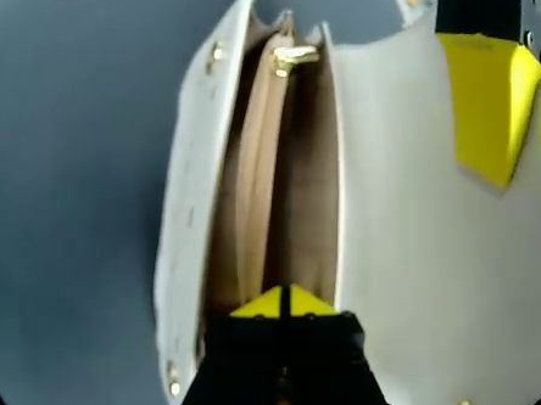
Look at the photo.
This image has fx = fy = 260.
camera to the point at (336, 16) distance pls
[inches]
10.7
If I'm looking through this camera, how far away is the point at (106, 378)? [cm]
14.3
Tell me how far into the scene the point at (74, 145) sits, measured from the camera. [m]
0.150
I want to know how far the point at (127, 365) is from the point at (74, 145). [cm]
17.3
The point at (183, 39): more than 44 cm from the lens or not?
No
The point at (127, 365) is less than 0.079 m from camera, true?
No
